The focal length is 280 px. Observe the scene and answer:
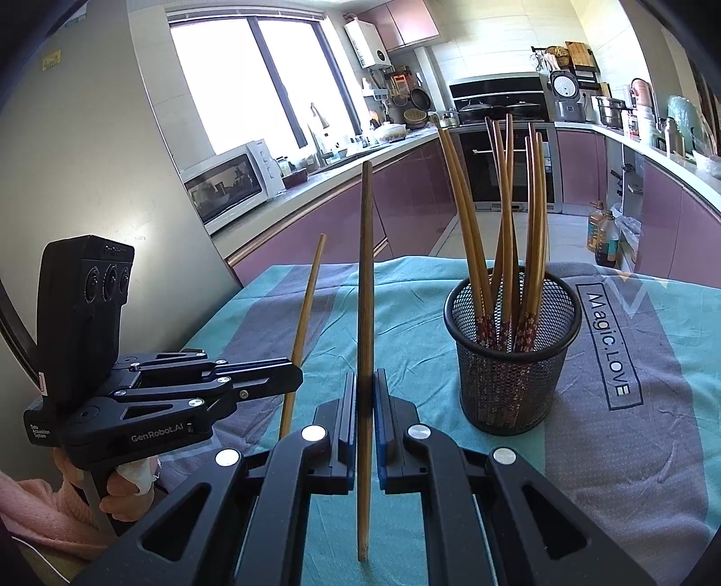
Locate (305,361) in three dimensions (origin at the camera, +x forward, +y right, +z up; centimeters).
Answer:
(30.7, -6.5, -5.6)

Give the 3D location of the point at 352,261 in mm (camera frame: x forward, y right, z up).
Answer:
(1063, -40, 196)

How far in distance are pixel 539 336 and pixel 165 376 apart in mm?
253

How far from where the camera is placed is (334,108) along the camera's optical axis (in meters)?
1.780

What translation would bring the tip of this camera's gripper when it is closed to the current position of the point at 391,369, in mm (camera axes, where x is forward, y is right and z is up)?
(131, 26, -19)

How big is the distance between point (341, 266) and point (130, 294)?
414 millimetres

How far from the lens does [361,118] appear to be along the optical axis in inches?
75.59

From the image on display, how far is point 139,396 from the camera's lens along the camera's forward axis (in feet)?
0.319

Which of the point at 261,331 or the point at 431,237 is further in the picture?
the point at 431,237

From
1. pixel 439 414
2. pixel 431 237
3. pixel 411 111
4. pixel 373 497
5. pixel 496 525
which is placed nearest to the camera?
pixel 496 525

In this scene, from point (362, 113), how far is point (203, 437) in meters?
2.464

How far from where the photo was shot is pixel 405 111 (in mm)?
2118

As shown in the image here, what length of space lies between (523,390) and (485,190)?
237.3cm

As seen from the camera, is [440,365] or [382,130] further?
[382,130]

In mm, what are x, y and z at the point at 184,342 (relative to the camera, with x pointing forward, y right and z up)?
(480, -364, -63)

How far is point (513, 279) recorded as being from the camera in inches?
6.63

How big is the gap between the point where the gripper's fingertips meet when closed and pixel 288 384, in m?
0.055

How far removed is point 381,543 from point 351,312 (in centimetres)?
26.6

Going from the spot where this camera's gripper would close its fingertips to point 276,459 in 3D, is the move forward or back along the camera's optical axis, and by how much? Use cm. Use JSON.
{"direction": "back", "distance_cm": 6.4}

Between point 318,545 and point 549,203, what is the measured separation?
2.475 meters

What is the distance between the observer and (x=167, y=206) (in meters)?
0.424

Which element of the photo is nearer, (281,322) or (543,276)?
(543,276)

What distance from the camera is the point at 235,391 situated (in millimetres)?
133

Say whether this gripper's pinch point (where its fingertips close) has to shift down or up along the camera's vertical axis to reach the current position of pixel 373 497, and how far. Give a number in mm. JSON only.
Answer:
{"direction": "down", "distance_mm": 97}

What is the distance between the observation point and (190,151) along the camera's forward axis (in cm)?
92.0

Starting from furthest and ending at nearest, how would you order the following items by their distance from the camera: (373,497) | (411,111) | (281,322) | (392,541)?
1. (411,111)
2. (281,322)
3. (373,497)
4. (392,541)

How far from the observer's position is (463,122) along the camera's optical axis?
5.993 feet
